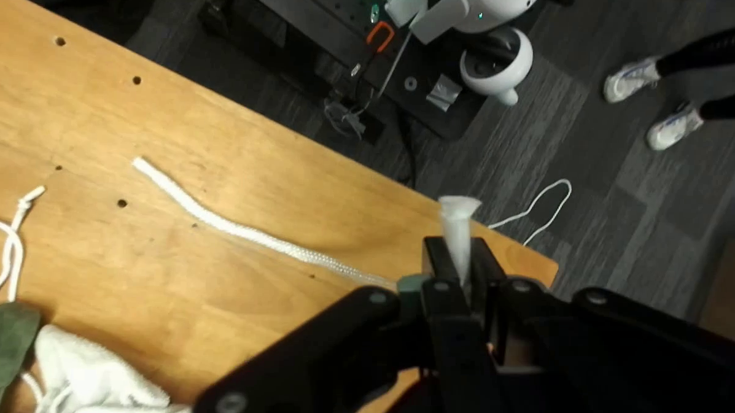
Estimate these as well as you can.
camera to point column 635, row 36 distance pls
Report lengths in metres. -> Depth: 1.547 metres.
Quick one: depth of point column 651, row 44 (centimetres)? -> Depth: 156.0 centimetres.
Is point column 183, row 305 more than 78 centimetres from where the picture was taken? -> nope
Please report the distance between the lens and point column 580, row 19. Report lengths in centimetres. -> Close to 150.4 centimetres.
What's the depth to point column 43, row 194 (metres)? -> I'd estimate 0.474 metres.
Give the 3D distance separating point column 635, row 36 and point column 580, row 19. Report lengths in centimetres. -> Around 21.9 centimetres.
